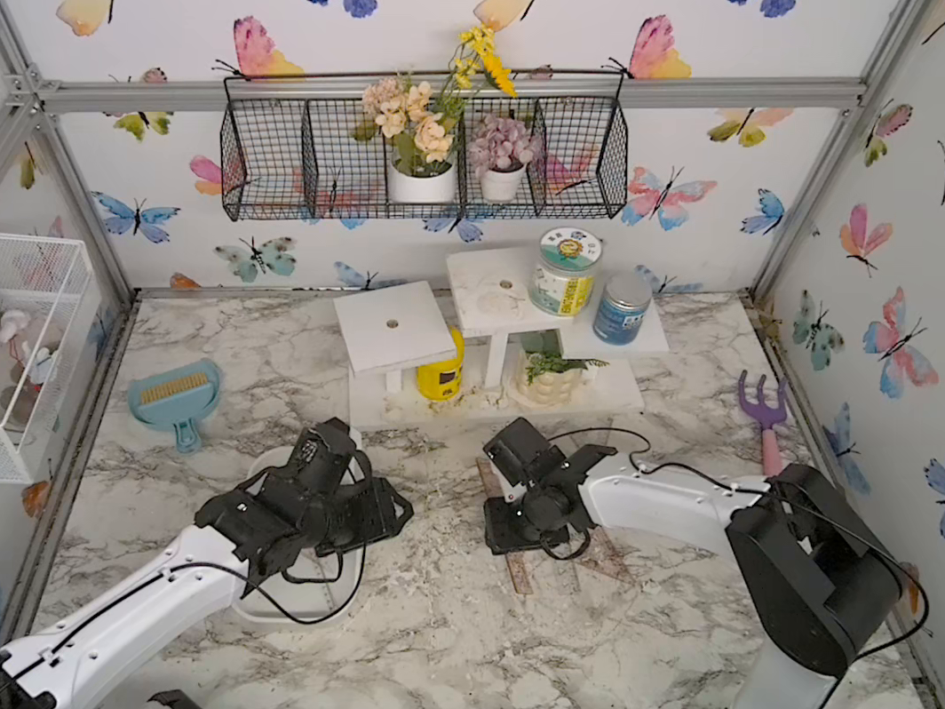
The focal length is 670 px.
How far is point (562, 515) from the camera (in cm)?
68.3
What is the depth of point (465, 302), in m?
0.912
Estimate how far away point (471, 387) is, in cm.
108.4
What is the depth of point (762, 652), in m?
0.570
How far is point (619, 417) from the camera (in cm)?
106.8
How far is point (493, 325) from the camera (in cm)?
88.6
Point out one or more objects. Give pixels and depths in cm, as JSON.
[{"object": "white tiered display stand", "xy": [484, 354], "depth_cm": 103.0}, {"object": "blue lidded jar", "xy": [624, 298], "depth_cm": 89.4}, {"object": "purple pink garden rake", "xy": [758, 407], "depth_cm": 108.1}, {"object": "yellow can", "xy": [440, 381], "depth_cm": 102.1}, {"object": "cream bubble plant pot", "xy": [550, 379], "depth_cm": 100.2}, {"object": "white pot beige flowers", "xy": [415, 177], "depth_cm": 92.3}]
